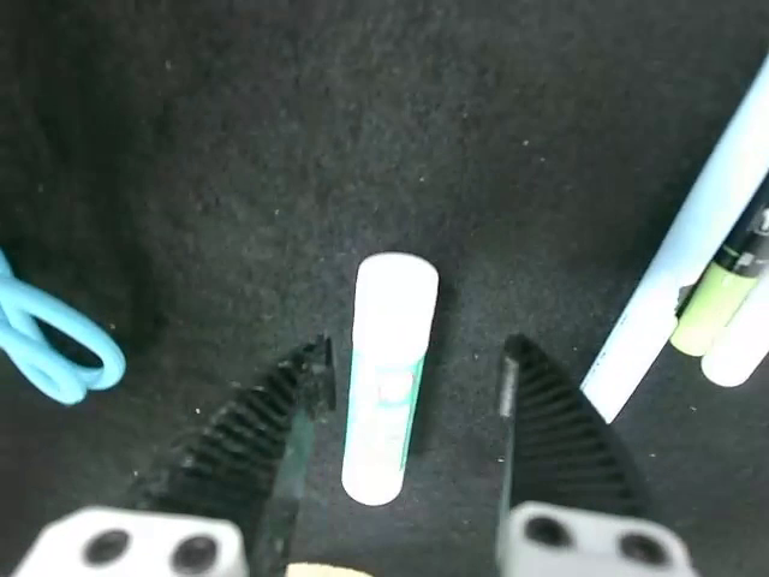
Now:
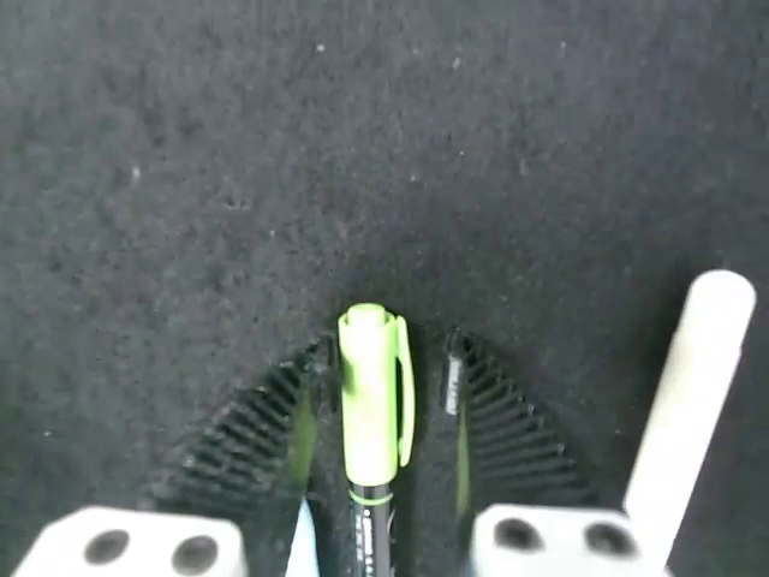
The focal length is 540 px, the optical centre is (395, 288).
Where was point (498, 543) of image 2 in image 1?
on the gripper
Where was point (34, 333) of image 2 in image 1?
out of view
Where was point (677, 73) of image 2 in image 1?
out of view
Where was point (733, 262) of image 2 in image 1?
out of view
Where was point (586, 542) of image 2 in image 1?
on the gripper
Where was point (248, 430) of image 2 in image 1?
on the gripper
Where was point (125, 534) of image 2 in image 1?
on the gripper
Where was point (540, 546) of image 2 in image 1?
on the gripper
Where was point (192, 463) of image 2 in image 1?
on the gripper
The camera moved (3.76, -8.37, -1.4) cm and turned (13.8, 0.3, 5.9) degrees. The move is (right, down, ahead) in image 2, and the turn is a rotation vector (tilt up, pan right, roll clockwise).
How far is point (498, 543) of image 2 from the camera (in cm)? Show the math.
In image 1: it moves with the camera, so can't triangulate
Estimated depth ~ 7.5 cm
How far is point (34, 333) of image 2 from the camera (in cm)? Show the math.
In image 1: out of view, so can't triangulate
Estimated depth ~ 12.0 cm
